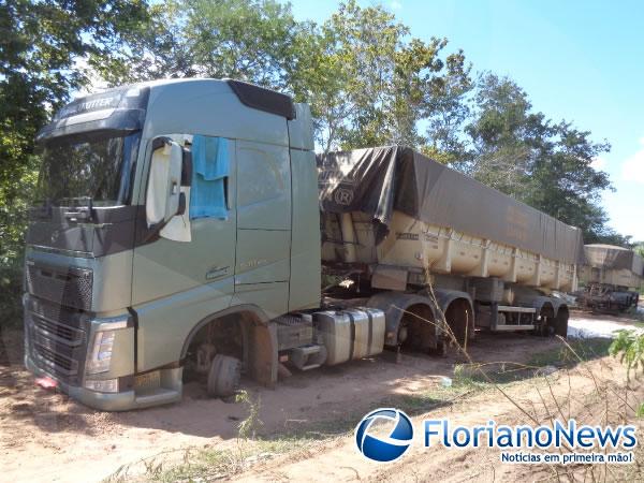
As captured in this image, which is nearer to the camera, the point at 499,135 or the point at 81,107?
the point at 81,107

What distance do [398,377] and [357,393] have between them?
42.8 inches

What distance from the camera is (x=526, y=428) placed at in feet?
12.7

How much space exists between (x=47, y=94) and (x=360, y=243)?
5.15 meters

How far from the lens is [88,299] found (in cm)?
431

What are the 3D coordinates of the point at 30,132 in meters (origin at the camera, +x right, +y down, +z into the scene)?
(-4.28, -1.60, 7.37)

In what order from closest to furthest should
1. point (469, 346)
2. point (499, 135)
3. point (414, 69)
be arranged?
point (469, 346) → point (414, 69) → point (499, 135)

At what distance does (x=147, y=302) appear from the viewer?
449 cm

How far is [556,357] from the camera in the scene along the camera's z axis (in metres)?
9.34

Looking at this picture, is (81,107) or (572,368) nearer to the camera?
(81,107)

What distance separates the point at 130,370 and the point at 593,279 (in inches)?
852

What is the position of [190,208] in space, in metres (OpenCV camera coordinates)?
(-1.22, -0.30, 4.66)

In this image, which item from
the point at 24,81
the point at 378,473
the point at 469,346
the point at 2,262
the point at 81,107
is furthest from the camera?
the point at 469,346

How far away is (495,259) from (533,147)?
2148 centimetres

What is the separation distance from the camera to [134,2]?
8.09m

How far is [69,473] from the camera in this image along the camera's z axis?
11.8ft

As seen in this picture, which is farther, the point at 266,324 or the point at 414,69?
the point at 414,69

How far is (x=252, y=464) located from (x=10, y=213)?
689 cm

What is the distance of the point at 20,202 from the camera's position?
799 centimetres

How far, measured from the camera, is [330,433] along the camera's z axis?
4566 mm

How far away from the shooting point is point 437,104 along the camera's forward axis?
66.1 feet

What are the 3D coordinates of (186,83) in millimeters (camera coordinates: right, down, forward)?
(-1316, -1534, 4867)

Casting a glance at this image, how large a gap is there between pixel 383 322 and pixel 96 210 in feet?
13.6
